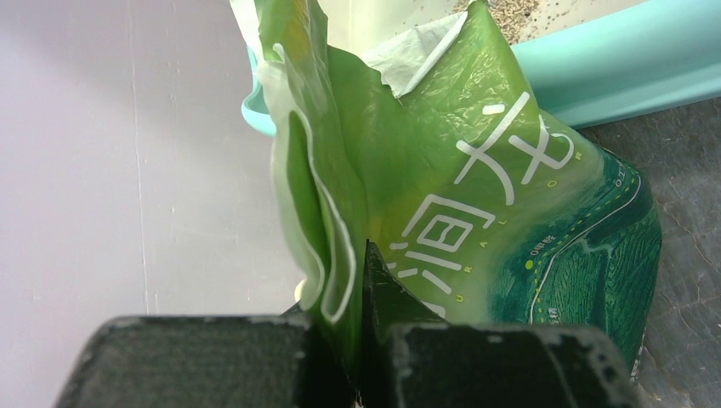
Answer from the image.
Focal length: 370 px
Could you estimate how far the surface at (316, 227) is from the camera? (Unit: mm) Tell me briefly.
Somewhere near 83 mm.
Guess how far the surface at (484, 236) is from the lens. (Unit: mm) Tell me briefly.
It's 156 mm away.
How long would a straight line from the surface at (95, 311) to the surface at (155, 228) be? (Unit: mm) Tell me briefly.
121 mm
